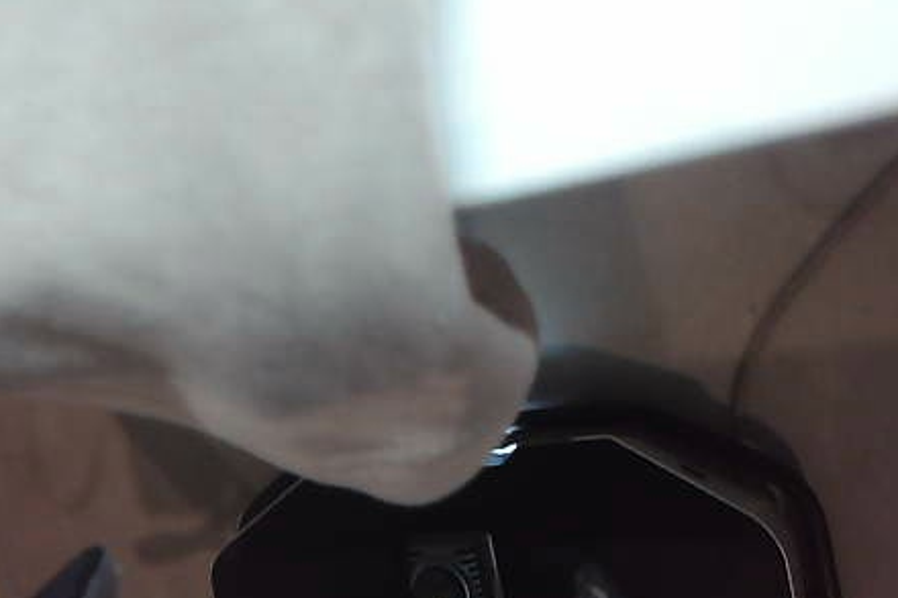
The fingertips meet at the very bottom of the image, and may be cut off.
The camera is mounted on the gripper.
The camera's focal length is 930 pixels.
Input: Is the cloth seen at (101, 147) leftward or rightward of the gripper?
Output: left
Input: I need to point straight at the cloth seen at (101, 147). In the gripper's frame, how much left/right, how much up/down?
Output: 2.9 cm left, 3.4 cm up
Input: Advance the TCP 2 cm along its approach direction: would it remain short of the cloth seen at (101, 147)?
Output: yes
